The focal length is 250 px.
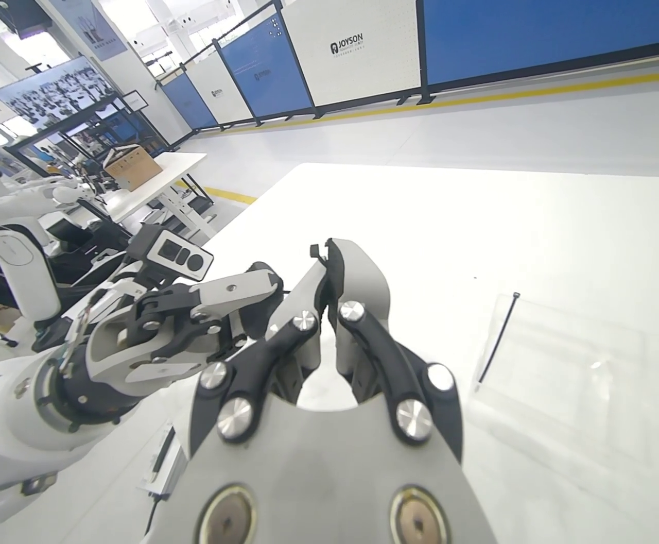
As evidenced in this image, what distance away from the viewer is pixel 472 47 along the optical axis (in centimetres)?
173.0

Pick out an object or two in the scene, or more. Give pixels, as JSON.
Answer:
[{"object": "clear plastic sheet", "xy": [566, 361]}]

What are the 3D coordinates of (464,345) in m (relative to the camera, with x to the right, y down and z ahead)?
(0.140, 0.089, 0.243)

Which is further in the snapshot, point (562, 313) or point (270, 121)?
point (270, 121)

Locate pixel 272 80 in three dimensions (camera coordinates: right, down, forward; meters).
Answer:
(-0.755, -2.279, 2.905)

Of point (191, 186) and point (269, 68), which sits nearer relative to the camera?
point (191, 186)

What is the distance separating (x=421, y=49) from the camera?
1889mm

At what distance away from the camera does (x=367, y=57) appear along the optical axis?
2147 millimetres

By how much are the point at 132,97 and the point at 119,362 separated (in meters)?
6.053

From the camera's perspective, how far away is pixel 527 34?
153.7cm

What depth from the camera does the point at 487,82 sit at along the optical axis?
72.46 inches

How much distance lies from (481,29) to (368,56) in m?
0.909

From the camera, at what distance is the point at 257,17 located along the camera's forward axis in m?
2.451

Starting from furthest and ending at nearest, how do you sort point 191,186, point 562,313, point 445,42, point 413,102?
point 191,186
point 413,102
point 445,42
point 562,313

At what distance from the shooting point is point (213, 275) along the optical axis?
0.480m

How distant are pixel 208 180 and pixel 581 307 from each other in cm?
336.6

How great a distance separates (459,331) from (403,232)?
17.4cm

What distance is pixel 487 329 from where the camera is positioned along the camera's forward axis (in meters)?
0.244
